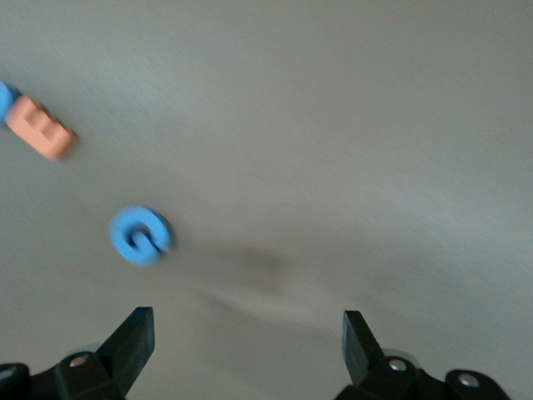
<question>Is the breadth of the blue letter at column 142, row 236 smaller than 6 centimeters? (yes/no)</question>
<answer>yes</answer>
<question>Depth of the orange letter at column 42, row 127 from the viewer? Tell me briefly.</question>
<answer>Roughly 18.2 centimeters from the viewpoint.</answer>
